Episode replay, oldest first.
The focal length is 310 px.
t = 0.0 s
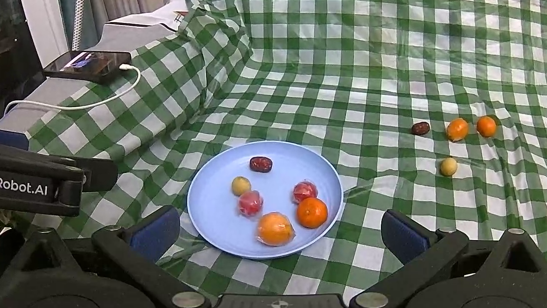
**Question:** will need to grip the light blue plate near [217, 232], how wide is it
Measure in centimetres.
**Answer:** About 19.4 centimetres.

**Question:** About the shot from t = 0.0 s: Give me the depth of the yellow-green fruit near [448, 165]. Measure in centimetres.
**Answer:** About 40.5 centimetres.

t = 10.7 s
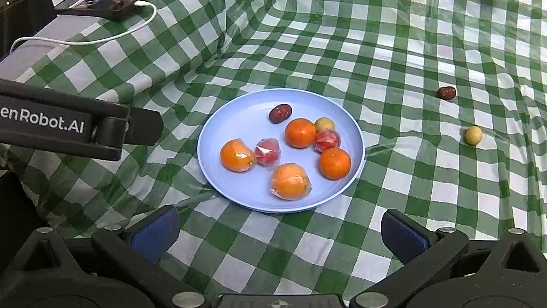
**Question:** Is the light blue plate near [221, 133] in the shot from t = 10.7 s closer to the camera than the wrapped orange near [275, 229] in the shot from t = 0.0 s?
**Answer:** No.

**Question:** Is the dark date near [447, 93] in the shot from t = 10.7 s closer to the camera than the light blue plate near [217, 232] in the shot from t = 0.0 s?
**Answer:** No.

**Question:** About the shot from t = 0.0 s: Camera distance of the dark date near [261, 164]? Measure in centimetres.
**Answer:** About 43.6 centimetres.

